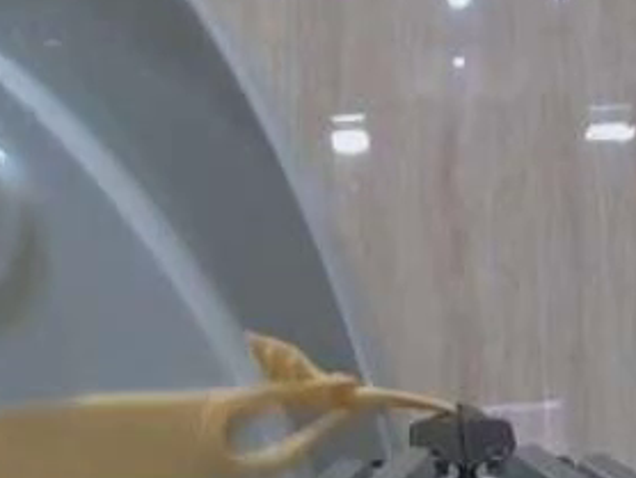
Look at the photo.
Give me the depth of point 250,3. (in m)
0.812 metres

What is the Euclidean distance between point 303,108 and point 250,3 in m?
0.112 metres

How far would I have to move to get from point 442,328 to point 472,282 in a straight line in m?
0.044 metres

